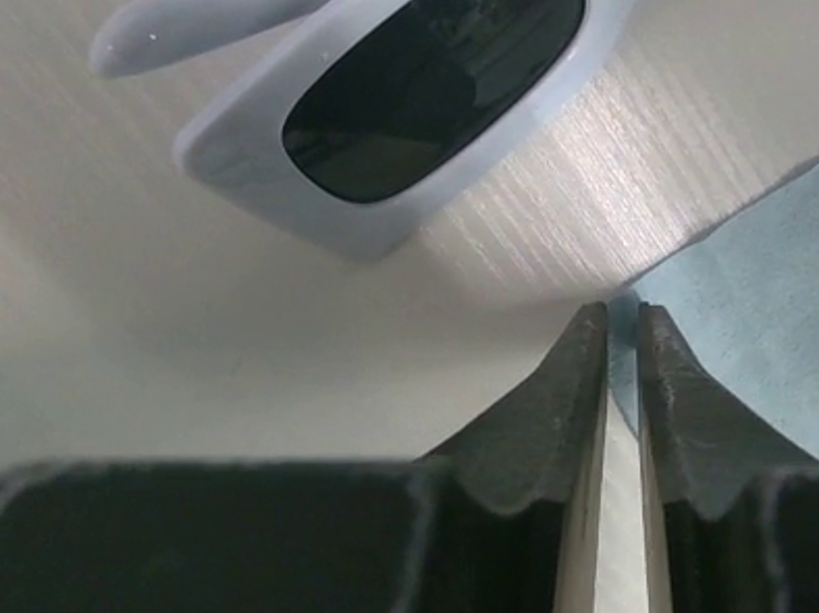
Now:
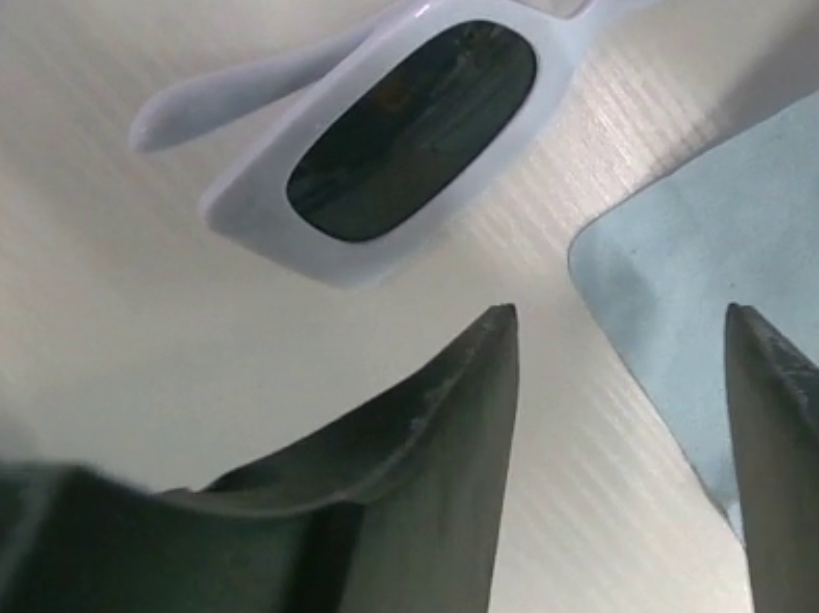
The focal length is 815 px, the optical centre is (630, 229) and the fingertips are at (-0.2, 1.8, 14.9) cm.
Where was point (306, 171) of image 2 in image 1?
[307, 112]
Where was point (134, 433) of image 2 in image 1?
[86, 416]
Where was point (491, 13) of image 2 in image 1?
out of view
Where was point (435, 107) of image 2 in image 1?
[464, 44]
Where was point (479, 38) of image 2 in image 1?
out of view
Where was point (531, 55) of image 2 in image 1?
out of view
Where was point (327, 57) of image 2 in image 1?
out of view
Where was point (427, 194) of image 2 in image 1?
[446, 151]
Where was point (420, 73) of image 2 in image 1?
[451, 1]
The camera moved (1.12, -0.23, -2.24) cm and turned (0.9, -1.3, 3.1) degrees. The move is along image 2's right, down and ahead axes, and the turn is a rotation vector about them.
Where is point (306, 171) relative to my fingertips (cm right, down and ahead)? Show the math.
In image 1: (307, 112)
Lens distortion: small
Without the rotation = (307, 112) rotated by (-0.9, 1.3, -3.1) degrees = (323, 143)
Shift in y = 143 − 171 = -28 px
Pixels from centre = 143 − 229 = -86 px
Depth = (focal length × move down − pixels from centre × move ahead) ÷ shift = (815 × (-0.23) − (-86) × (-2.24)) ÷ (-28) = (-187.45 − 192.64) ÷ (-28) = -380.09 ÷ (-28) = 13.6 cm
Right of the camera = (x − centre x) × depth ÷ focal length = (306 − 630) × 13.6 ÷ 815 = -5.4 cm
Down from the camera = (y − centre y) × depth ÷ focal length = (171 − 229) × 13.6 ÷ 815 = -1.0 cm
Offset = (right, down, depth) − fingertips = (-5.4, -1.0, 13.6) − (-0.2, 1.8, 14.9) = (-5.2, -2.8, -1.3) cm
Between the fingers? no
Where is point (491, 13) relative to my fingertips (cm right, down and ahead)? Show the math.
In image 1: out of view, so can't triangulate
Estimated depth ≈ 13.5 cm
Right of the camera = (x − centre x) × depth ÷ focal length = (491 − 630) × 13.5 ÷ 815 = -2.3 cm
Down from the camera = (y − centre y) × depth ÷ focal length = (13 − 229) × 13.5 ÷ 815 = -3.6 cm
Offset = (right, down, depth) − fingertips = (-2.3, -3.6, 13.5) − (-0.2, 1.8, 14.9) = (-2.1, -5.4, -1.4) cm
Between the fingers? no
